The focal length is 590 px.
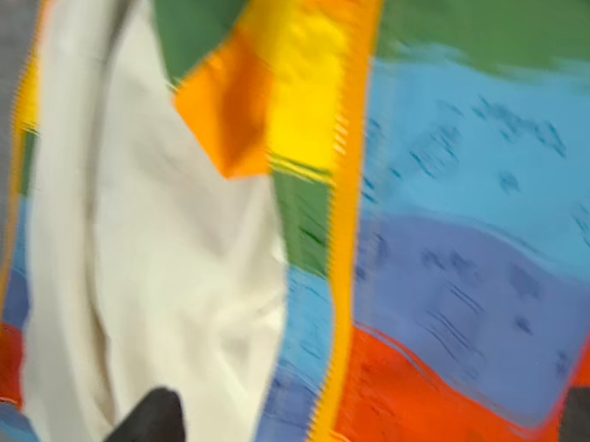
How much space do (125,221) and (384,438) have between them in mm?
155

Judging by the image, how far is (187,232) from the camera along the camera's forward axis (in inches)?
11.30

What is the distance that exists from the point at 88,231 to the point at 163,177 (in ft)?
0.22

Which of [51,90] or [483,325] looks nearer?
[483,325]

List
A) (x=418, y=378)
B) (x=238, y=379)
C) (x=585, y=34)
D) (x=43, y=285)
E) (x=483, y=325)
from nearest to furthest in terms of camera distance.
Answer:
(x=585, y=34), (x=483, y=325), (x=418, y=378), (x=238, y=379), (x=43, y=285)

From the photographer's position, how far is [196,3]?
0.736 ft

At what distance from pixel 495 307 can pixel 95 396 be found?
0.24 metres

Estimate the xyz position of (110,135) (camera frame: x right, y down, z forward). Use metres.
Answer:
(-0.091, -0.042, 0.306)

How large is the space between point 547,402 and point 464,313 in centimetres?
3.6

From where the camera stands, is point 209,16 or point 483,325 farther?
point 209,16

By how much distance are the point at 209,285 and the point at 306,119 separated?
112 mm

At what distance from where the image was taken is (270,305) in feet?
0.91

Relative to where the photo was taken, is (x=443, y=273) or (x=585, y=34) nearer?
(x=585, y=34)

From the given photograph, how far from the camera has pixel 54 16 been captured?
325mm

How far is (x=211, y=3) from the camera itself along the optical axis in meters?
0.22

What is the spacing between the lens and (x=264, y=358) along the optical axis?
0.29m

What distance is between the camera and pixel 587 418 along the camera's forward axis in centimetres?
8.2

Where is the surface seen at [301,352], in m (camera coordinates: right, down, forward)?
(0.005, 0.050, 0.271)

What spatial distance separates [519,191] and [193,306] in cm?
17.2

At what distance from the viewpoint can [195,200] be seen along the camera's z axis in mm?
281

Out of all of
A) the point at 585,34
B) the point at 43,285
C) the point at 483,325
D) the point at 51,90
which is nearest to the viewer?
the point at 585,34

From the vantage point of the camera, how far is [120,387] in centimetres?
34.1

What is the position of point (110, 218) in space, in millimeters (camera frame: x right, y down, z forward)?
(-90, -4, 314)
